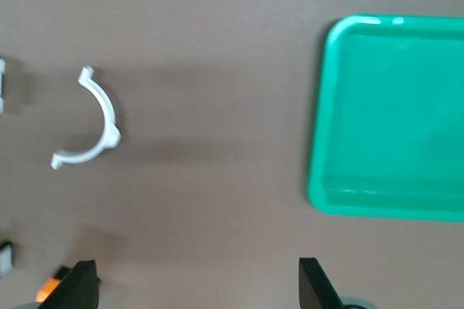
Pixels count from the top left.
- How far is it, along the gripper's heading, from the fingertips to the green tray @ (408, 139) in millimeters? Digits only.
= 304
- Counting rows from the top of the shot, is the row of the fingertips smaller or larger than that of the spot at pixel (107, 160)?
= larger
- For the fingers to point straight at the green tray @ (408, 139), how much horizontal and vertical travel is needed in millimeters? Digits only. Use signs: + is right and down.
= (270, -26)
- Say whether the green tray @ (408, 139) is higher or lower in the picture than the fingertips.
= higher
